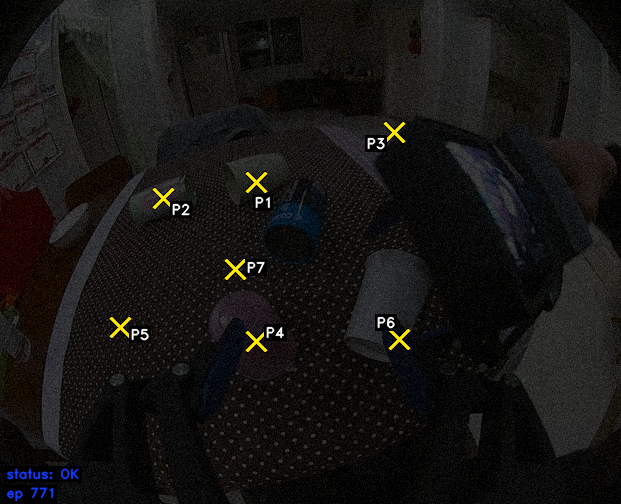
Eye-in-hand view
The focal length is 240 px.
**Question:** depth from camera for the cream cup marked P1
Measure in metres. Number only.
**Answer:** 0.378

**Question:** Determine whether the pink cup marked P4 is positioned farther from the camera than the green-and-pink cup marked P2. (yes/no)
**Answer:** no

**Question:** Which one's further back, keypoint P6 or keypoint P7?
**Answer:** keypoint P7

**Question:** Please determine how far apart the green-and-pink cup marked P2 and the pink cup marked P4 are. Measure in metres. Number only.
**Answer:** 0.352

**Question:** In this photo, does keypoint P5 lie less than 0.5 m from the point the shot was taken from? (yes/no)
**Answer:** yes

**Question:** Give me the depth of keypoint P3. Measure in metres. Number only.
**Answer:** 2.724

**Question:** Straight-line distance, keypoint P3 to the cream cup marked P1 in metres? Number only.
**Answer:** 3.060

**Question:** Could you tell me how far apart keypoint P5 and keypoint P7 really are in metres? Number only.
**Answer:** 0.193

